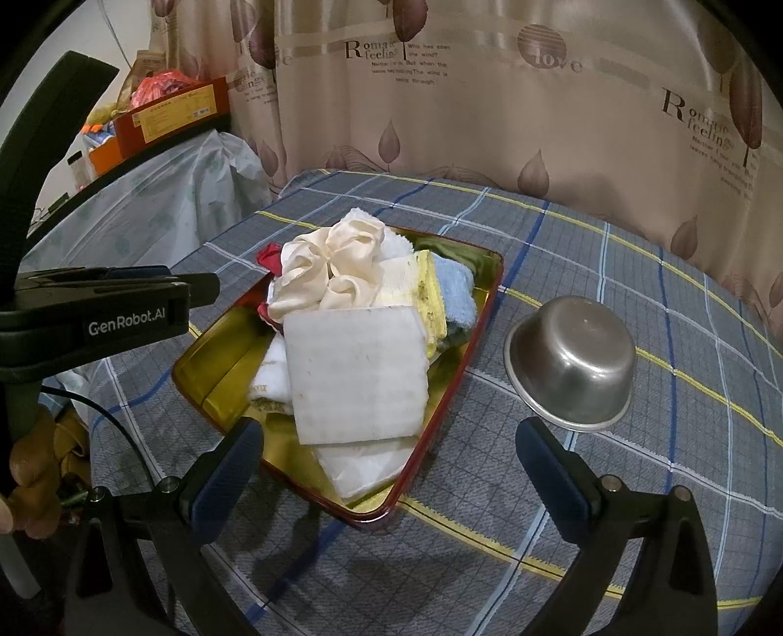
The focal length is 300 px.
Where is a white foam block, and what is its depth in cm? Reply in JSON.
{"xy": [357, 365], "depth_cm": 15.1}
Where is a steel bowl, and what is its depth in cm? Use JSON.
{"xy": [569, 358], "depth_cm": 18.2}
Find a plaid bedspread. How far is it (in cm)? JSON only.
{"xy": [471, 557], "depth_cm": 13.3}
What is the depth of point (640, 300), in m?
0.271
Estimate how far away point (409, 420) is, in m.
0.156
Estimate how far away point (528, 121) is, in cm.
33.7
